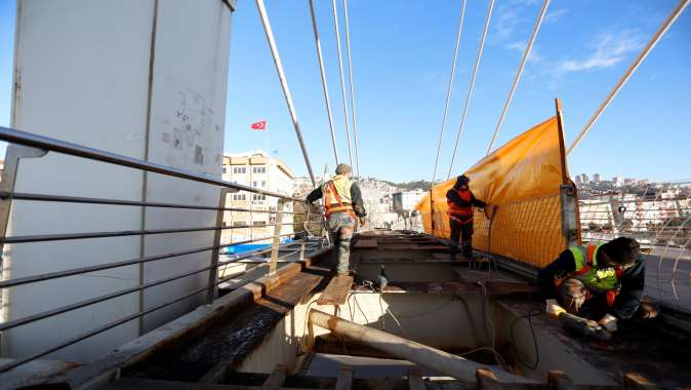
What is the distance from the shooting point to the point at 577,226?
3.54 m

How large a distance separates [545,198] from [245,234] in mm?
31619

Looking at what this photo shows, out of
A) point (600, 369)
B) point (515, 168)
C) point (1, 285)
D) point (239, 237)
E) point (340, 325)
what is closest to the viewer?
point (1, 285)

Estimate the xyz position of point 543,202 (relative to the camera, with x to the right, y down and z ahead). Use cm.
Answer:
(254, 10, 418)

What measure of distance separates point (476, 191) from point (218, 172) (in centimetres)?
505

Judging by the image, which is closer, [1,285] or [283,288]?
[1,285]

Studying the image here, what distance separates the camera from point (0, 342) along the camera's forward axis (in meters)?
2.36

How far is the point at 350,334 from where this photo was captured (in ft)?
10.1

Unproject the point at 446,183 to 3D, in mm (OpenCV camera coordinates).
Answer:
(3131, -366, 10141)

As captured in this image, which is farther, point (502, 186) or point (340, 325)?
point (502, 186)

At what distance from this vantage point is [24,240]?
1.19 meters

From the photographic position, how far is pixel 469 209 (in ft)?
19.9

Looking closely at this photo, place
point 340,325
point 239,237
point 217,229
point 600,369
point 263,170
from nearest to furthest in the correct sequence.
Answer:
1. point 600,369
2. point 217,229
3. point 340,325
4. point 239,237
5. point 263,170

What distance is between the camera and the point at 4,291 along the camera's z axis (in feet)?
7.90

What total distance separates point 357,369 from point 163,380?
2.49m

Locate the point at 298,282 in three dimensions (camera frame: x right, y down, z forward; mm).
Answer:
(-550, 1034, 3857)

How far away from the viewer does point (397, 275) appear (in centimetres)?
597

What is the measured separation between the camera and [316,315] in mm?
3609

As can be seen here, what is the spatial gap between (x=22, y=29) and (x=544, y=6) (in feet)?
24.3

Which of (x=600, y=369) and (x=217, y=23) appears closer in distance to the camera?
(x=600, y=369)

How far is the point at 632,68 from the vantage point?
14.4ft

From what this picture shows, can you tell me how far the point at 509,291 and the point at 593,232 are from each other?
218 cm

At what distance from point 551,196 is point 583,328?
1.92 m
